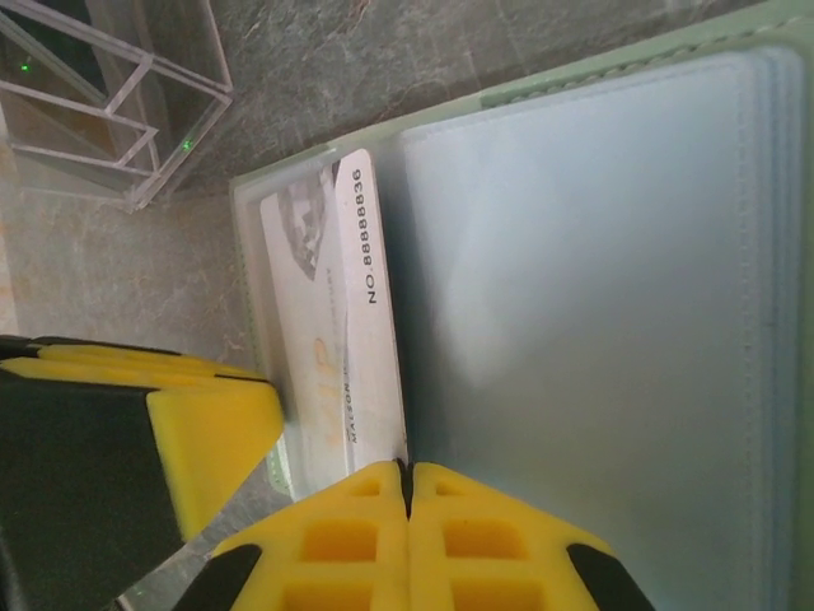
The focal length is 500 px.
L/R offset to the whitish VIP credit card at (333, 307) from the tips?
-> Left 1.7 centimeters.
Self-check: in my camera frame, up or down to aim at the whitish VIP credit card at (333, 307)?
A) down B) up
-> B)
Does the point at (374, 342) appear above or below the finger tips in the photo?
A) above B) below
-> A)
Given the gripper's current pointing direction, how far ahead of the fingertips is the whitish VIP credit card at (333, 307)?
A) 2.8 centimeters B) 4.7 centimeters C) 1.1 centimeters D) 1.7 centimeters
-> A)
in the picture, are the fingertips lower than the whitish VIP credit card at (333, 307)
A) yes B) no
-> A)
